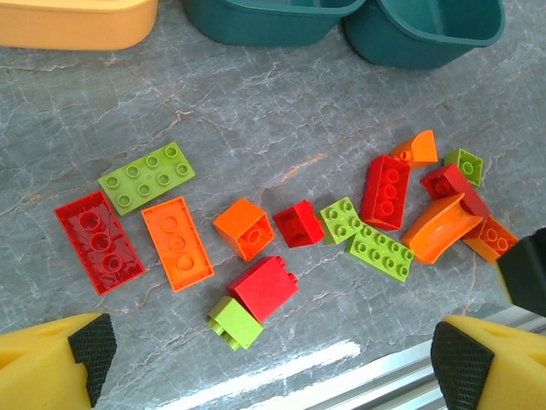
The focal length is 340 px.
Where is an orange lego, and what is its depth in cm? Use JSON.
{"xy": [169, 224], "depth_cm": 24.9}
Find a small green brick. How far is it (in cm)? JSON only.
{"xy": [137, 183], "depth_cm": 24.8}
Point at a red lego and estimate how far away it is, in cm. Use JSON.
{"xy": [88, 219], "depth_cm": 22.4}
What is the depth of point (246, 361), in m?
0.26
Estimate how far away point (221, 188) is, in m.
0.28
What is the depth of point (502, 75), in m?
0.42
